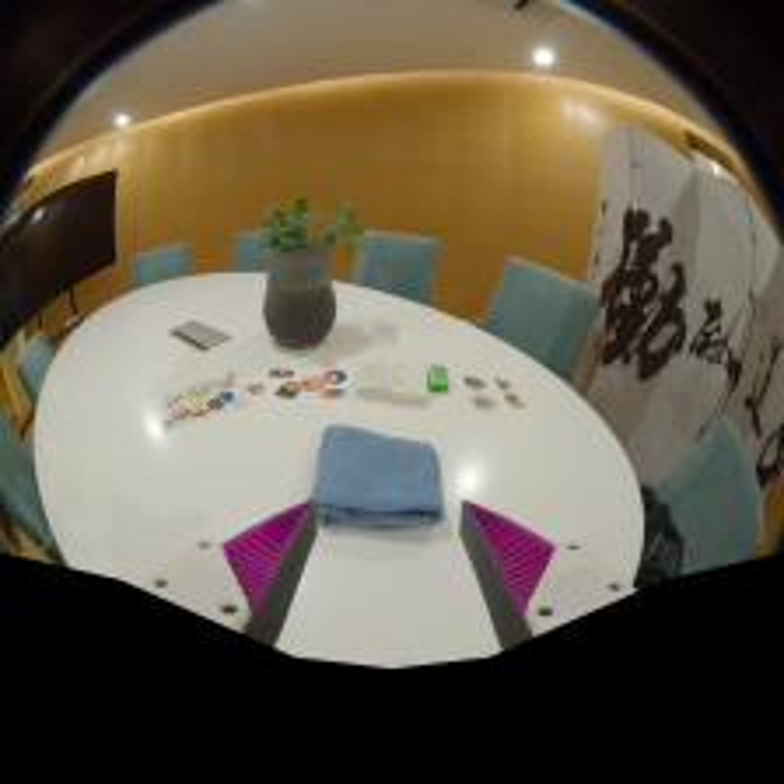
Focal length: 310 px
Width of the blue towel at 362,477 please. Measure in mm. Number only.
176
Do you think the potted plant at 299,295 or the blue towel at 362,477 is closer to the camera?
blue towel
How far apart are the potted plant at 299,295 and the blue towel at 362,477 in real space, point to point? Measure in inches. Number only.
19.5
